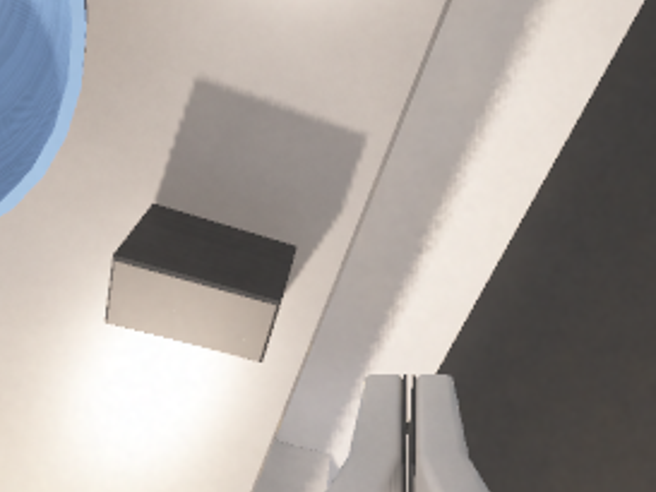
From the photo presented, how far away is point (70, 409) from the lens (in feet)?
0.94

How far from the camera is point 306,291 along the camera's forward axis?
0.24 meters

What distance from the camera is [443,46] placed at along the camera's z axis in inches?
34.85

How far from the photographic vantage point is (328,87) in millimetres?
198

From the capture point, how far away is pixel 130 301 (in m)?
0.20

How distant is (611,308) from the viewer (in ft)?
2.12

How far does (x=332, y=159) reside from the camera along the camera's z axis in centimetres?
21.0

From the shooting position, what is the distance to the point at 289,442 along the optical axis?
1.35 metres

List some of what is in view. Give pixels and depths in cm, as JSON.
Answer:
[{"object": "block", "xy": [198, 282], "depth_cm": 19.6}]
